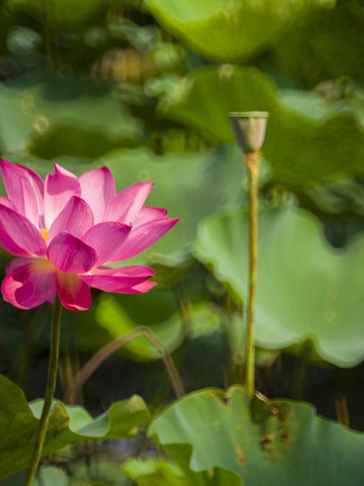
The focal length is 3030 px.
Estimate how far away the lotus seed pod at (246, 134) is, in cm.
350.3
